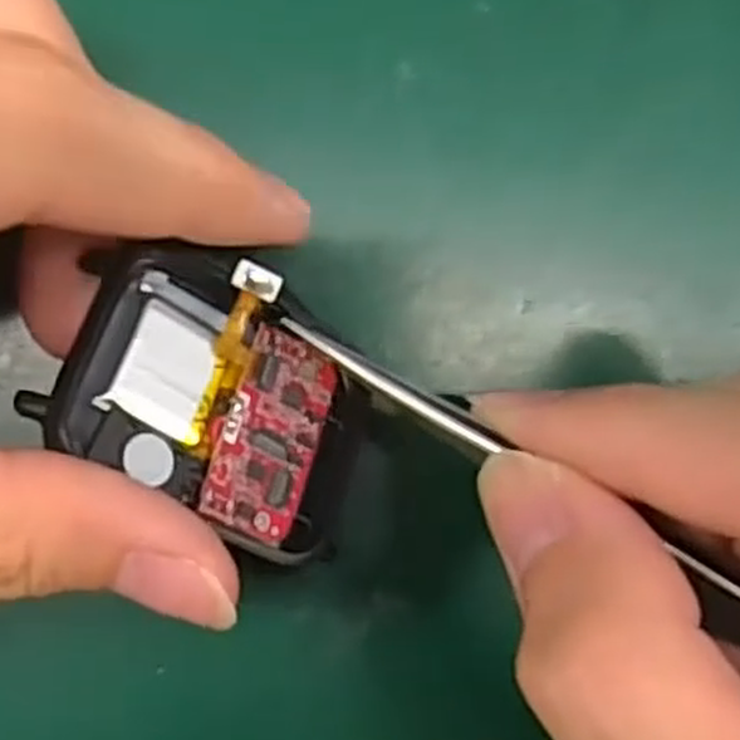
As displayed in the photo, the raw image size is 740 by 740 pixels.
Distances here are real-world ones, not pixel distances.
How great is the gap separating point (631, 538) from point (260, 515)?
4.9 centimetres

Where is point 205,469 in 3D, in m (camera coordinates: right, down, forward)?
(-0.023, 0.014, 0.134)

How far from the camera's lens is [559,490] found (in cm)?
12.7

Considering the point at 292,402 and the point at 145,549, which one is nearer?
the point at 145,549

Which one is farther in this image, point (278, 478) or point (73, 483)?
point (278, 478)

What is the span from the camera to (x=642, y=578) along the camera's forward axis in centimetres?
11.6

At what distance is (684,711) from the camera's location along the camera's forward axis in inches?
4.33

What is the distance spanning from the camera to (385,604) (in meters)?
0.16

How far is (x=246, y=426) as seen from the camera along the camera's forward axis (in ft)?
0.46

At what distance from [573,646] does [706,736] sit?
0.054 ft

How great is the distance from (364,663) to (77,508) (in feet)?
0.21

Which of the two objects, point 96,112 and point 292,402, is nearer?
point 96,112

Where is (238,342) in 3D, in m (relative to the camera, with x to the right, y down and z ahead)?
(-0.019, -0.004, 0.141)

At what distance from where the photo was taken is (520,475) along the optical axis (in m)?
0.13

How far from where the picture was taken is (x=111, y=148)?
10.7cm

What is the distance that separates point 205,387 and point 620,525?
0.06m

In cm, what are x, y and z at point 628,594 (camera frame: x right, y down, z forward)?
(2.9, 2.6, 11.4)

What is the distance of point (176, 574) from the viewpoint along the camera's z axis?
11.9cm

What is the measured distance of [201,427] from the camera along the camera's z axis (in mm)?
136

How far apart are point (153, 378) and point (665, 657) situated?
7.2 cm
